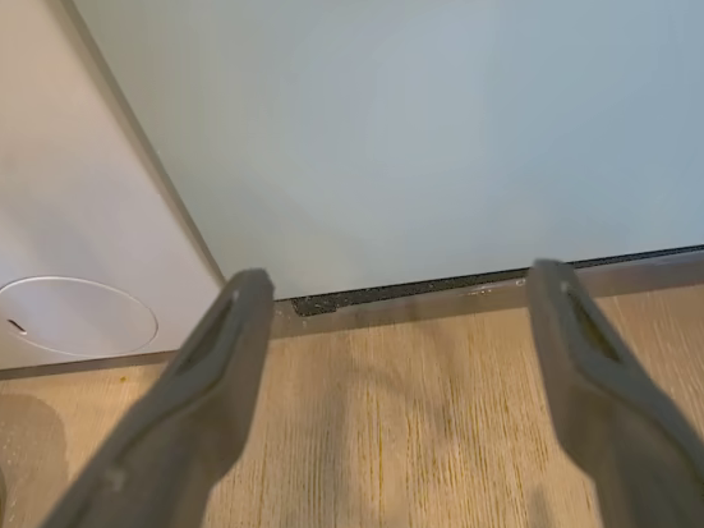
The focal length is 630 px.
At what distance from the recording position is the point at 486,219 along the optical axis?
395 millimetres

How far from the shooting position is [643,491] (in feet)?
0.229

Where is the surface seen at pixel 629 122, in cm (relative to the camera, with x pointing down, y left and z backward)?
(-7.7, -15.2, -32.9)

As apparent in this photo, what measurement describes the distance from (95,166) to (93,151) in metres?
0.012

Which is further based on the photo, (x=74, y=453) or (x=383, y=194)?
(x=74, y=453)

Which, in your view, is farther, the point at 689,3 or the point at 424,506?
the point at 424,506

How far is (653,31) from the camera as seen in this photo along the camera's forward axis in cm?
28.3

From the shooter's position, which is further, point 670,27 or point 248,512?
point 248,512

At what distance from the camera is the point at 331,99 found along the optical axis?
1.036ft

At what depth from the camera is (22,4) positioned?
0.271 meters

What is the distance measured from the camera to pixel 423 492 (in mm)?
449

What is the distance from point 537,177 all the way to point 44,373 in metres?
0.444

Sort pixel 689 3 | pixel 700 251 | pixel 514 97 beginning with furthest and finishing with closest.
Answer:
pixel 700 251 > pixel 514 97 > pixel 689 3

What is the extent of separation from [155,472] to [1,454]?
20.51 inches

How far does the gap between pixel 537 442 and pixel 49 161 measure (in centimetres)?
36.3

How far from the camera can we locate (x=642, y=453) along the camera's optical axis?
2.84 inches

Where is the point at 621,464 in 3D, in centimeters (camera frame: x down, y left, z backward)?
(2.3, -3.2, -7.4)

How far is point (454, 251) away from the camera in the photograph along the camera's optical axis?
1.377 feet

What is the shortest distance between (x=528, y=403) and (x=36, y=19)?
15.53 inches

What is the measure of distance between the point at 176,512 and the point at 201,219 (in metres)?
0.319

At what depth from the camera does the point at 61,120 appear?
0.324 meters

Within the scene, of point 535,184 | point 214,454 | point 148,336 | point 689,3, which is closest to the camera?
point 214,454

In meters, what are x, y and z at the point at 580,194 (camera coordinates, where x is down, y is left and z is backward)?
(-0.043, -0.142, -0.378)
